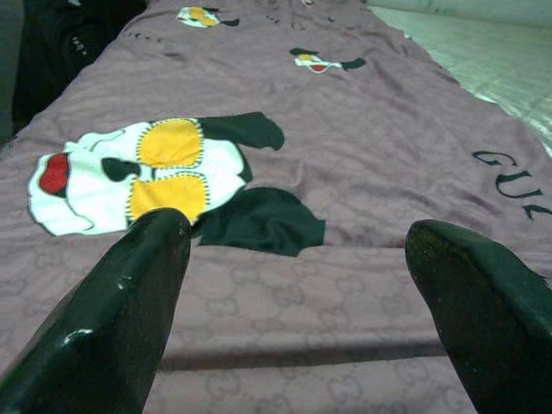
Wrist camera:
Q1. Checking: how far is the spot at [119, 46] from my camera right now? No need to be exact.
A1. The camera is 61 cm from the spot at [119, 46].

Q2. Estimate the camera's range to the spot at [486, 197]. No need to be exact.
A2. About 34 cm.

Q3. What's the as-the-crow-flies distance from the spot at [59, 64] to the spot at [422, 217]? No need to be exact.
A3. Roughly 93 cm in a straight line.

